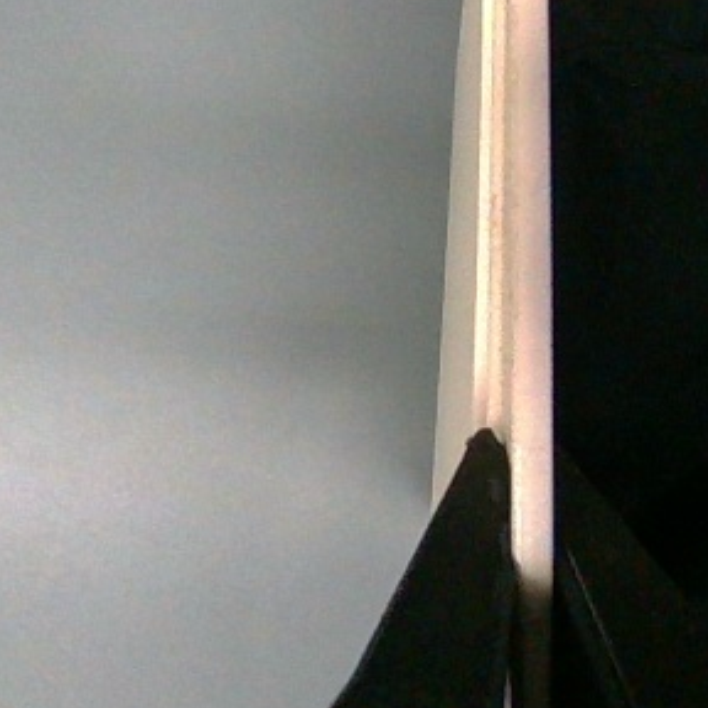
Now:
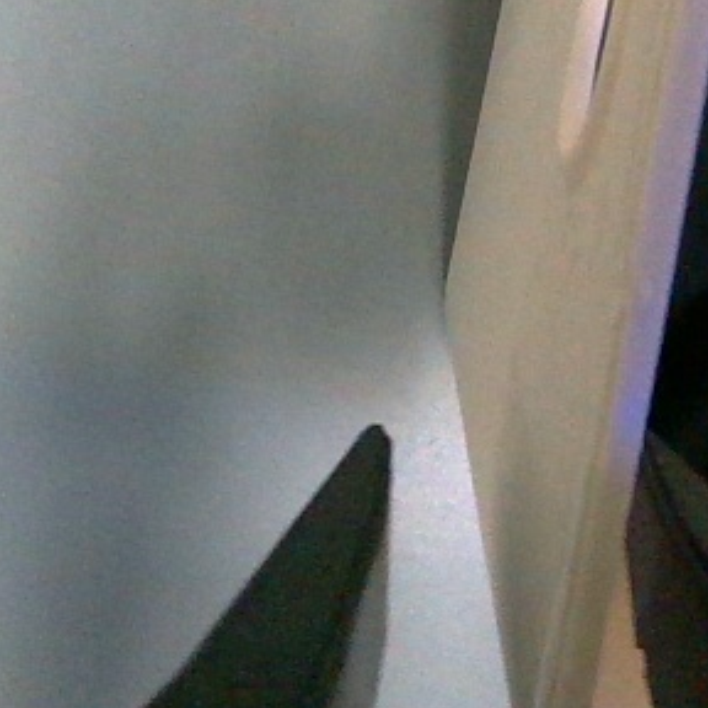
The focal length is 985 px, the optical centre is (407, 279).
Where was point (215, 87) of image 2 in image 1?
[251, 246]
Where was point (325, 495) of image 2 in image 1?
on the gripper
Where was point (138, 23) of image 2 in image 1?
[196, 210]
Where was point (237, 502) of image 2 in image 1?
[294, 535]
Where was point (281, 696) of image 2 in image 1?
on the gripper
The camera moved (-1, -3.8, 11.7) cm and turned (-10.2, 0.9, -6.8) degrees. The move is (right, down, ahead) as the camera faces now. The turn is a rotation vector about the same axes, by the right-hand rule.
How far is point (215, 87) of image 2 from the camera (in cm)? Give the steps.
In image 1: (251, 246)
Lens distortion: small
Without the rotation = (251, 246) rotated by (10.2, -0.9, 6.8) degrees = (247, 48)
Disparity in y = 48 − 87 = -39 px
Pixels from centre = 48 − 279 = -231 px
Depth = (focal length × move down − pixels from centre × move ahead) ÷ disparity = (985 × (-3.8) − (-231) × 11.7) ÷ (-39) = (-3743 − (-2702.7)) ÷ (-39) = -1040.3 ÷ (-39) = 26.7 cm
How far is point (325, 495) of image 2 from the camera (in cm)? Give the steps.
In image 1: it moves with the camera, so can't triangulate
Depth by eye ≈ 8.6 cm
